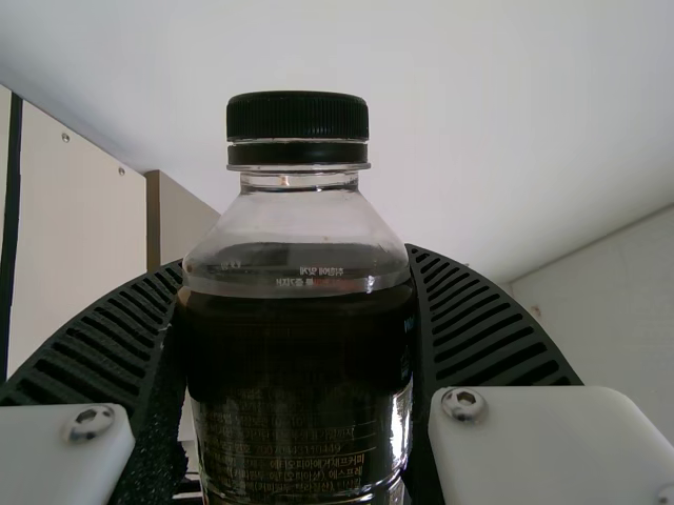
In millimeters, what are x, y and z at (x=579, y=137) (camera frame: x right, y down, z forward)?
(441, -198, 741)

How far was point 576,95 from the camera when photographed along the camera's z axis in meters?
0.64

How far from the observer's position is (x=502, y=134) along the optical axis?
707mm

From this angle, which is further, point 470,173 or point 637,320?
point 637,320

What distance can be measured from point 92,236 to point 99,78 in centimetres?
22.6

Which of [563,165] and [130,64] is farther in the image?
[563,165]

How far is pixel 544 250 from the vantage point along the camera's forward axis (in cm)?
129.8

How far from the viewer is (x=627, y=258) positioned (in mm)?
1309

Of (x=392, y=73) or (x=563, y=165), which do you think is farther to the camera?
(x=563, y=165)

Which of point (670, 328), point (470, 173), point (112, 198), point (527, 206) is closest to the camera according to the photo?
point (112, 198)

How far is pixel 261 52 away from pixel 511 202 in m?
0.68

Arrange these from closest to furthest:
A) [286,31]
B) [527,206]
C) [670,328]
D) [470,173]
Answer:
[286,31]
[470,173]
[527,206]
[670,328]

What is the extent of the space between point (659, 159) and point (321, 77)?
0.74 meters

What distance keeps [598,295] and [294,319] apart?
1640 millimetres

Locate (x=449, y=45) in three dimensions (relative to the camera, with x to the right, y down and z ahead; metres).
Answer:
(0.147, -0.263, 0.535)

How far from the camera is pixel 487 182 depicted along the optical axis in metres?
0.86

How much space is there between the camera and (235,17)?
0.48m

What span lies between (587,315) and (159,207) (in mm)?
1488

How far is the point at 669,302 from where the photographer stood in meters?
1.23

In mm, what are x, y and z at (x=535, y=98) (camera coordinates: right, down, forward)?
(308, -230, 634)

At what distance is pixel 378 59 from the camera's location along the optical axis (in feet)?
1.79

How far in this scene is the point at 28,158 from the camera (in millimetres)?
530

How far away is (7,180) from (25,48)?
0.16 meters
